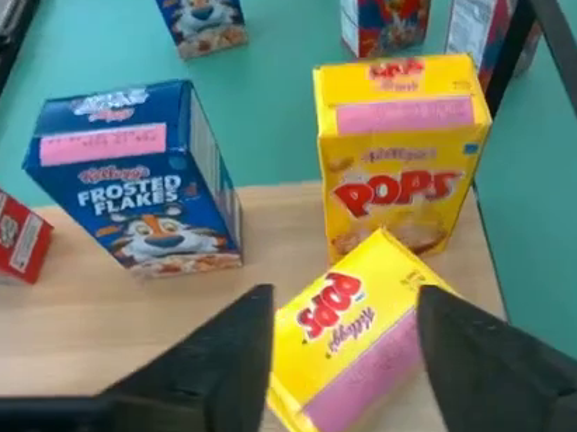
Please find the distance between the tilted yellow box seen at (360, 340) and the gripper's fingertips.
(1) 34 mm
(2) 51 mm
1
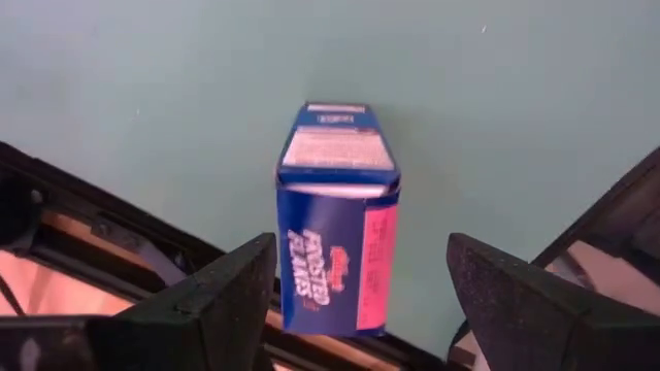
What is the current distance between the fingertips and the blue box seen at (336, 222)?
13 mm
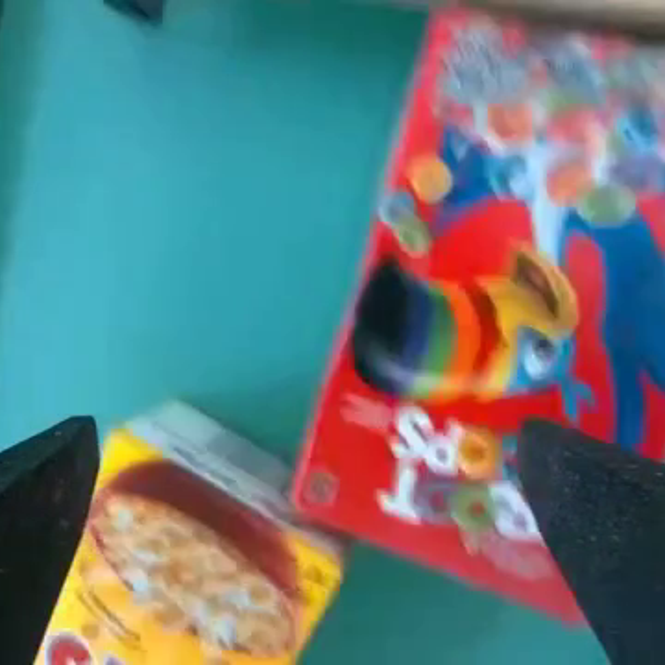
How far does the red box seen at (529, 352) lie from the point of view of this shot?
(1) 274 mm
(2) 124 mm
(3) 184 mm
2
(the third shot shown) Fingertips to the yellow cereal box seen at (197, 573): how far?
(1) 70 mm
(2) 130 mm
1
